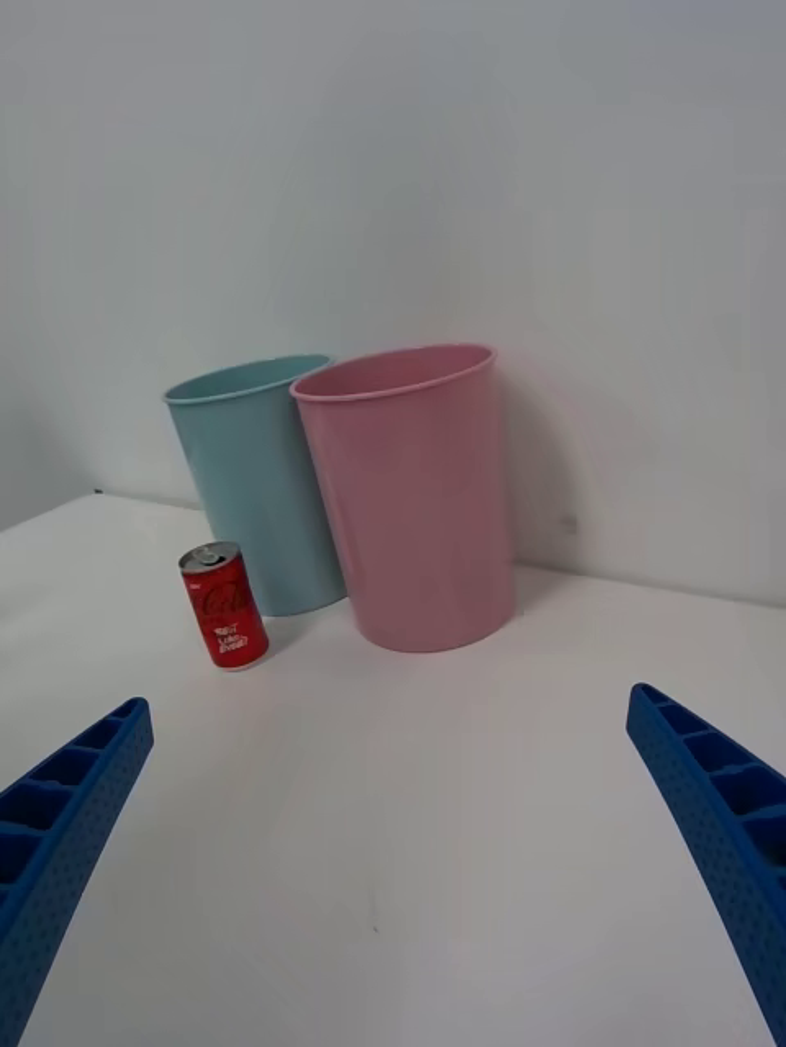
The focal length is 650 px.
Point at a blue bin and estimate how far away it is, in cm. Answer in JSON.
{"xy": [264, 481], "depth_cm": 57.1}
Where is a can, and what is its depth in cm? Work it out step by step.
Location: (225, 604)
Opposite edges: (205, 546), (243, 666)
Span in the image = √((243 − 205)² + (666 − 546)²) = 126 px
True span ≈ 10.9 cm
Depth = focal length × true span / span in the image = 650 × 10.9 / 126 = 56.2 cm
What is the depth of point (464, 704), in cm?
47.0
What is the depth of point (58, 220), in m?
0.873
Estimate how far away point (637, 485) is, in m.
0.543
